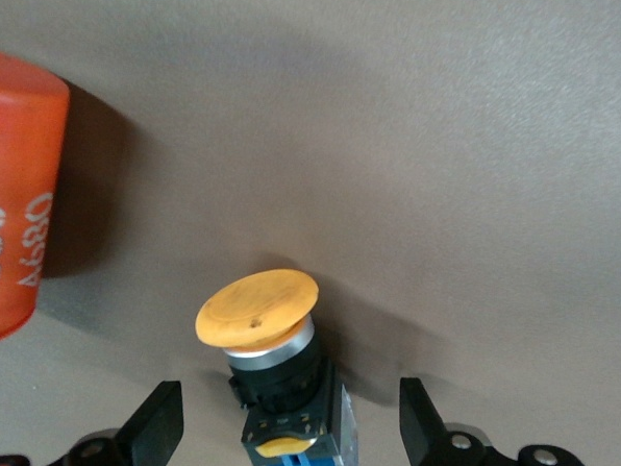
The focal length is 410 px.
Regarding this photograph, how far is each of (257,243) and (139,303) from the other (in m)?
0.053

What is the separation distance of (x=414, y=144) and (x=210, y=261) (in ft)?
0.254

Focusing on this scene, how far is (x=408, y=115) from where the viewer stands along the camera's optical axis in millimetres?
117

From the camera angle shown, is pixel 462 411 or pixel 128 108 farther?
pixel 462 411

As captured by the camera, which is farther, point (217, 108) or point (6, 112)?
point (217, 108)

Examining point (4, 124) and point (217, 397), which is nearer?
point (4, 124)

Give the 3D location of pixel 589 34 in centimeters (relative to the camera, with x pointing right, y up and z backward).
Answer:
(7.3, 5.2, -10.5)

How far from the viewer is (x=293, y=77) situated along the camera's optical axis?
11.7cm

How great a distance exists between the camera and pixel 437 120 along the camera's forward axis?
0.117m

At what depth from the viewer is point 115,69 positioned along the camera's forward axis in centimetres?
12.1

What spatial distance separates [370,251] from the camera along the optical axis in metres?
0.133

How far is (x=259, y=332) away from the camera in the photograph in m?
0.115

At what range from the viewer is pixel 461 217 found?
0.126 meters

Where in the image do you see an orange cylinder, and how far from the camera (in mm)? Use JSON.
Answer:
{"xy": [7, 193], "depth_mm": 107}

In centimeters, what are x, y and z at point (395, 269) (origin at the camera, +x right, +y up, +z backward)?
(2.8, -1.2, -13.5)

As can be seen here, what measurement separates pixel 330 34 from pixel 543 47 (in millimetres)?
57

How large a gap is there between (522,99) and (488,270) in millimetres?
53

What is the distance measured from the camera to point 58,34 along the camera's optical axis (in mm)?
119
